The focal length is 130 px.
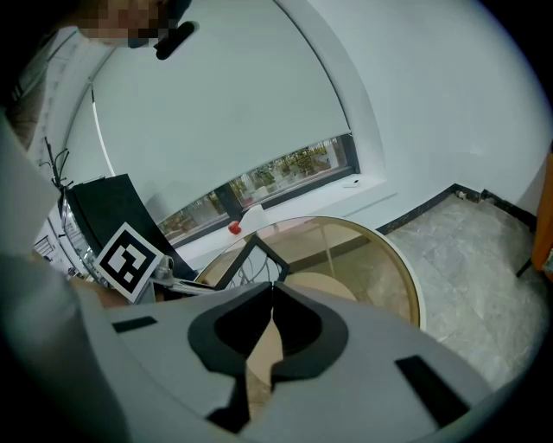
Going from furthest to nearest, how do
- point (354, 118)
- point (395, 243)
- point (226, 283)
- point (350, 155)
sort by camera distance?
1. point (350, 155)
2. point (395, 243)
3. point (354, 118)
4. point (226, 283)

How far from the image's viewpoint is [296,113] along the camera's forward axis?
0.58 meters

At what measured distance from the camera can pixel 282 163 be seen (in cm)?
92.7

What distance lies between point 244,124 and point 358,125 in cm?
61.4

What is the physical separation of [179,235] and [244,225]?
2.828 ft

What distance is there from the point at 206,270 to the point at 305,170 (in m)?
0.91

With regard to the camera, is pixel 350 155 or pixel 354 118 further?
pixel 350 155

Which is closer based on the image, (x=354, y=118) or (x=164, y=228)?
(x=354, y=118)

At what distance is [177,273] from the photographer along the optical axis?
0.69 meters

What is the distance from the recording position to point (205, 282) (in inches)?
16.59

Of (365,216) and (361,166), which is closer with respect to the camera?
(365,216)

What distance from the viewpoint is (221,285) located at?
0.641ft

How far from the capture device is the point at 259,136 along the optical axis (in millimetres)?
624

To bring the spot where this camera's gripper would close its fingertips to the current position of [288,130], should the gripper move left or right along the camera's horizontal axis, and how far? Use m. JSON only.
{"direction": "right", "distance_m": 0.072}

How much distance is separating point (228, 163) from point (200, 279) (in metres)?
0.59

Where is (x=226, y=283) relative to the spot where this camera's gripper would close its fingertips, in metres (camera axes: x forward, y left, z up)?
(0.095, 0.076, -0.054)

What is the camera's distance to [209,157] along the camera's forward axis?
0.66 m

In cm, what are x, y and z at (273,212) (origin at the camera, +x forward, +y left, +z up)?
(80.8, 1.5, 4.8)

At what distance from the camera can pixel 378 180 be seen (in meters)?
0.59

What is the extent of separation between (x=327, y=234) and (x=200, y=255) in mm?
702

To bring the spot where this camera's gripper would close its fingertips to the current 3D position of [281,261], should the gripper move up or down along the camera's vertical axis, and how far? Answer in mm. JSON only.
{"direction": "down", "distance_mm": 40}

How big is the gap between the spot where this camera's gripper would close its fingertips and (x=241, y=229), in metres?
0.68

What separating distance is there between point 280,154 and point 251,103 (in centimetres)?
32.0

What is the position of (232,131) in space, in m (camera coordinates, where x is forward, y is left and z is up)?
(0.605, 0.230, 0.472)

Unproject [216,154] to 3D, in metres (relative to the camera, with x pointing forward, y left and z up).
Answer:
(0.651, 0.332, 0.368)

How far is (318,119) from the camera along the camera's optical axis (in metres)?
0.59

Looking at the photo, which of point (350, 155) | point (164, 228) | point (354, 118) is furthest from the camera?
point (164, 228)
